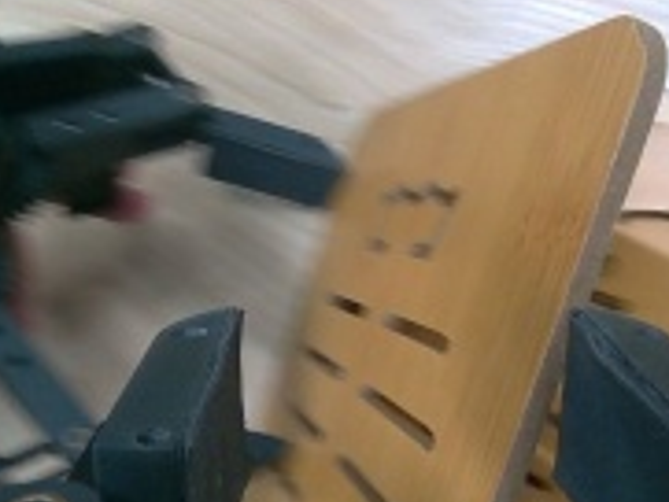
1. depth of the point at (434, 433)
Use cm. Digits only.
13.7
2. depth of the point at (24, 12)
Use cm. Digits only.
37.8
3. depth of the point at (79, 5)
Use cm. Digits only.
35.2
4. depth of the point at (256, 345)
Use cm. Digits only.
25.2
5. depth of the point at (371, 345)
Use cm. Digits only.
17.6
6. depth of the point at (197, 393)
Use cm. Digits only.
8.1
